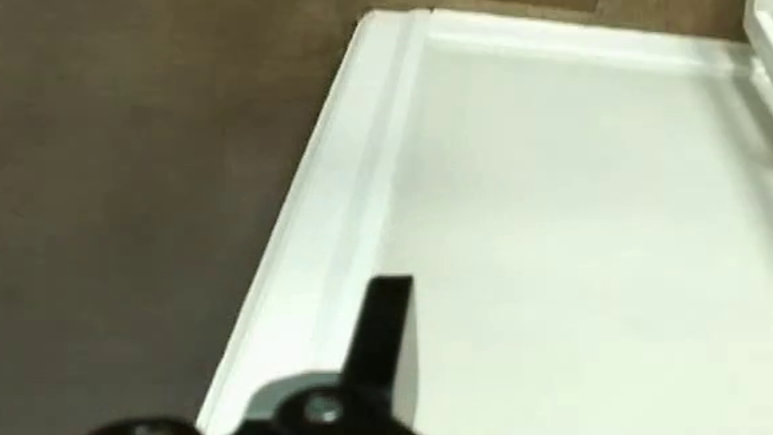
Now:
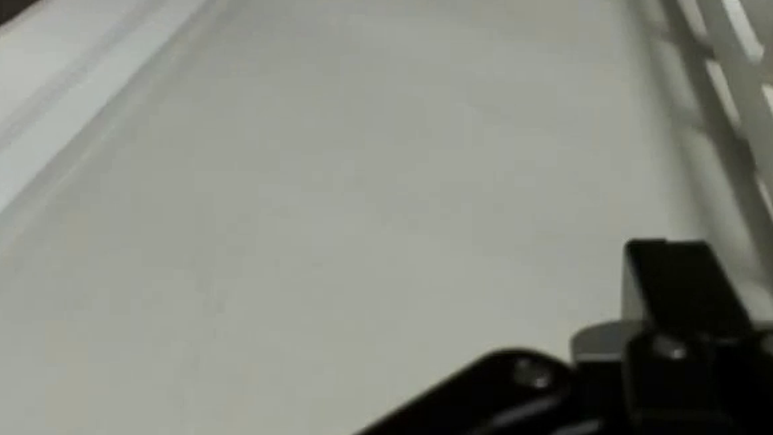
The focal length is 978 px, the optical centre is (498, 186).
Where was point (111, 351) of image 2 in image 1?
out of view
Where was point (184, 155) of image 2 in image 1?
out of view
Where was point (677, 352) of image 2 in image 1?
on the gripper
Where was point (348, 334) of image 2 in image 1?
out of view
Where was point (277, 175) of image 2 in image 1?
out of view
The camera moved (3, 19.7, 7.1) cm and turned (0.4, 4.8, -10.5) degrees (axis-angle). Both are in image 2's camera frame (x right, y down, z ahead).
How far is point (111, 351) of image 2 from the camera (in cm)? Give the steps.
Match in image 1: out of view, so can't triangulate
Depth ≈ 41.1 cm
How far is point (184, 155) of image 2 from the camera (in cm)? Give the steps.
Match in image 1: out of view, so can't triangulate
Depth ≈ 56.0 cm
